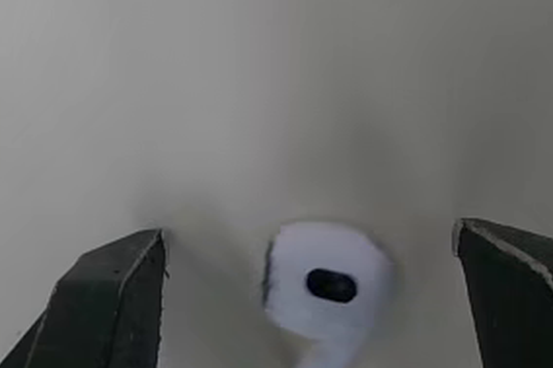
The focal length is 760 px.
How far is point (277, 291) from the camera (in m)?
0.103
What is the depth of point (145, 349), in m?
0.096
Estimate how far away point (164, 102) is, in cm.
9.6
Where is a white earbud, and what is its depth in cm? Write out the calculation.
Location: (330, 277)
Endpoints: (263, 286), (358, 346)
Apparent span = √((358 − 263)² + (346 − 286)²) = 112 px
Real span ≈ 1.6 cm
Depth = focal length × real span / apparent span = 760 × 1.6 / 112 = 10.9 cm
